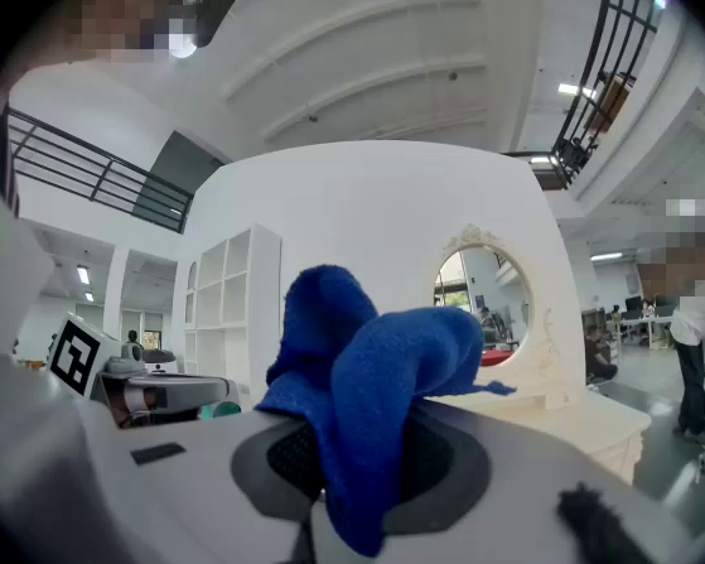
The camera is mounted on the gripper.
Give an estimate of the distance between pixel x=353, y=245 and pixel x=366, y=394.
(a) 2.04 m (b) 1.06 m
b
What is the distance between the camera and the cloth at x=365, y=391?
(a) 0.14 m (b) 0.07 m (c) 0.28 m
b
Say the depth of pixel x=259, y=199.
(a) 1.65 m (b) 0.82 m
a
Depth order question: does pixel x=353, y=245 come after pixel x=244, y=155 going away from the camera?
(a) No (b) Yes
a
